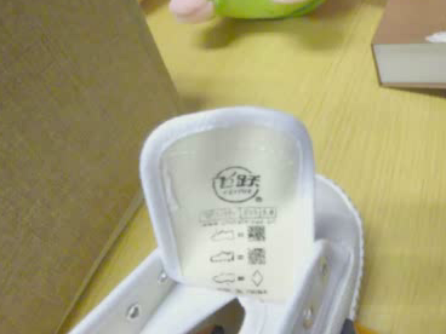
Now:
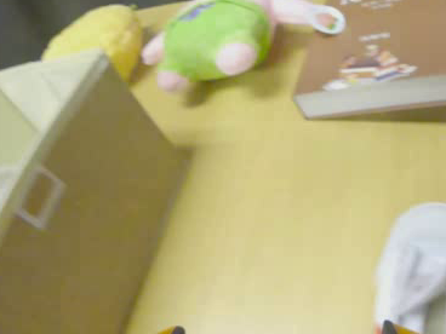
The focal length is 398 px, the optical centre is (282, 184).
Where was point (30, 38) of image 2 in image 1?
out of view
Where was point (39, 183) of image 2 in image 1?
out of view
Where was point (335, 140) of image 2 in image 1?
[423, 121]
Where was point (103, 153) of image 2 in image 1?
[43, 58]
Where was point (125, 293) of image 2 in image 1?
[40, 321]
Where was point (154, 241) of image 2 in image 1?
[106, 238]
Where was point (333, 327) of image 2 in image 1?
out of view
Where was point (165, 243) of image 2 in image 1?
[123, 244]
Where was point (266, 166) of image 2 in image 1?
[312, 142]
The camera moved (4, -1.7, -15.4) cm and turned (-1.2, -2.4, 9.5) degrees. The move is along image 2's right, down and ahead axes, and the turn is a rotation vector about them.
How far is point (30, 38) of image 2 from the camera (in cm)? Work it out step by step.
Same point in image 1: out of view, so can't triangulate
Estimated depth ~ 77.4 cm
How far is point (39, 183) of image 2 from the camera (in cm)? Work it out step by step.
Same point in image 1: out of view, so can't triangulate
Estimated depth ~ 23.1 cm
